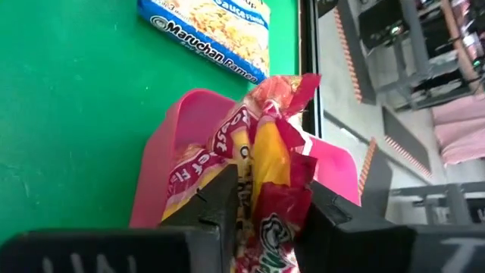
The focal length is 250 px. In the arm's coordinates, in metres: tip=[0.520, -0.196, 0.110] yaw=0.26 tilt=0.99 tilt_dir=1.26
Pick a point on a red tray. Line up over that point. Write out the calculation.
Red tray: at (163, 162)
Spot straight below the gripper: (165, 202)
Gap right in the image ≈ -0.028 m
Gap up in the image ≈ 0.011 m
Image right, in the arm's axes = (cos(yaw), sin(yaw)) = (cos(0.26), sin(0.26)) = (0.966, 0.257)
Image up, in the arm's axes = (-sin(yaw), cos(yaw)) = (-0.257, 0.966)
Move = gap right · image right + gap up · image up = -0.028 · (0.966, 0.257) + 0.011 · (-0.257, 0.966) = (-0.030, 0.003) m
Goal = tip + move = (0.520, -0.196) + (-0.030, 0.003) = (0.490, -0.193) m
Distance to move = √((-0.030)² + 0.003²) = 0.030 m
Lined up before moving (within 0.02 m)? 0.030 ≥ 0.02, so no
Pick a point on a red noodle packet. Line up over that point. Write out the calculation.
Red noodle packet: at (261, 178)
Spot straight below the gripper: (165, 202)
Gap right in the image ≈ -0.019 m (measured in the arm's xy plane; from this camera angle, the point appears right of the landing spot)
Gap up in the image ≈ -0.007 m (measured in the arm's xy plane; from this camera angle, the point appears above the landing spot)
Image right, in the arm's axes = (cos(yaw), sin(yaw)) = (cos(0.26), sin(0.26)) = (0.966, 0.257)
Image up, in the arm's axes = (-sin(yaw), cos(yaw)) = (-0.257, 0.966)
Move = gap right · image right + gap up · image up = -0.019 · (0.966, 0.257) + (-0.007) · (-0.257, 0.966) = (-0.017, -0.012) m
Goal = tip + move = (0.520, -0.196) + (-0.017, -0.012) = (0.503, -0.208) m
Distance to move = √((-0.017)² + (-0.012)²) = 0.021 m
Lined up before moving (within 0.02 m)? 0.021 ≥ 0.02, so no
